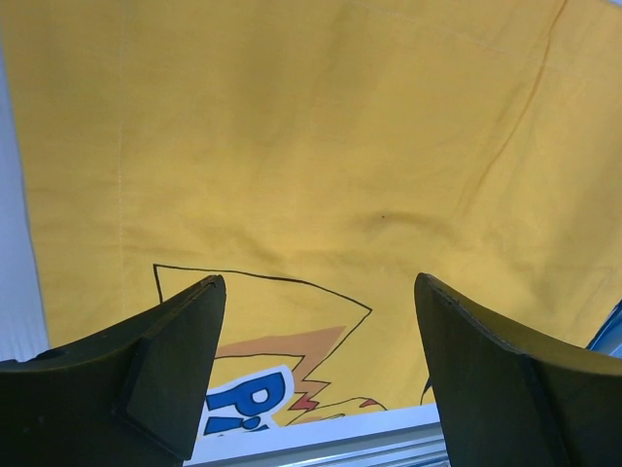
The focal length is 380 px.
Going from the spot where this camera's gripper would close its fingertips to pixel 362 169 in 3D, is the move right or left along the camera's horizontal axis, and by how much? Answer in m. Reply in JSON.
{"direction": "right", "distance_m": 0.029}

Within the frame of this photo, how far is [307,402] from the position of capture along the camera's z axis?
14.08 inches

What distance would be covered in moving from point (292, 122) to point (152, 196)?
0.087 meters

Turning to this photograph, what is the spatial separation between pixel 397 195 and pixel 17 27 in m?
0.213

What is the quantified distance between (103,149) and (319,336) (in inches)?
8.14

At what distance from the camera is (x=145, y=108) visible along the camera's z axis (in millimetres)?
183

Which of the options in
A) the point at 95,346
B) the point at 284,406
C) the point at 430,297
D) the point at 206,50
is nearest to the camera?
the point at 95,346

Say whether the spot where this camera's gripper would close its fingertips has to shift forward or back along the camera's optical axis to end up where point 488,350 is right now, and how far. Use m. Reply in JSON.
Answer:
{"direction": "back", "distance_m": 0.067}

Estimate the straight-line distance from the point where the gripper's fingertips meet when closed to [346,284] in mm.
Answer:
142

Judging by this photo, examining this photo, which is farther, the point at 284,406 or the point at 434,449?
the point at 434,449

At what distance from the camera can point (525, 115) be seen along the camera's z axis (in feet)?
0.833

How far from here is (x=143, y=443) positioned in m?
0.082

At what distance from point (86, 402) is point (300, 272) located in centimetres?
20.8

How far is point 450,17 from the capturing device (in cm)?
20.3

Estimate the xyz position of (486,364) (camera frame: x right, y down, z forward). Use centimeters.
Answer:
(3.8, 2.9, 8.3)

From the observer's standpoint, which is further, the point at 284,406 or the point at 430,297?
the point at 284,406

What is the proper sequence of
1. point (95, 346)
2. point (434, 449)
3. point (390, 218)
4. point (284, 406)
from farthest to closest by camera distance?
point (434, 449), point (284, 406), point (390, 218), point (95, 346)

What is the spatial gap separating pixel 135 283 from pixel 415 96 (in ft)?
0.666

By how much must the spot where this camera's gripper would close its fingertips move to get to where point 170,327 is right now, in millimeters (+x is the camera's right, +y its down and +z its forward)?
(-38, 4, -54)

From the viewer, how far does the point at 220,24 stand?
0.569ft

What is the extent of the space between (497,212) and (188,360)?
0.868 ft

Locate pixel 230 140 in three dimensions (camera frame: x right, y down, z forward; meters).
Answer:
(-0.046, -0.050, 0.203)

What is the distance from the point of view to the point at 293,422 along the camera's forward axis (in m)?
0.368

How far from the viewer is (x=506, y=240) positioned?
0.317 metres

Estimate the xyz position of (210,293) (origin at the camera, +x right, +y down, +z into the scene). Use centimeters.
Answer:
(-3.6, 2.0, 12.9)

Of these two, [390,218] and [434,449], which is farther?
[434,449]

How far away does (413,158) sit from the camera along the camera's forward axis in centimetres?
24.5
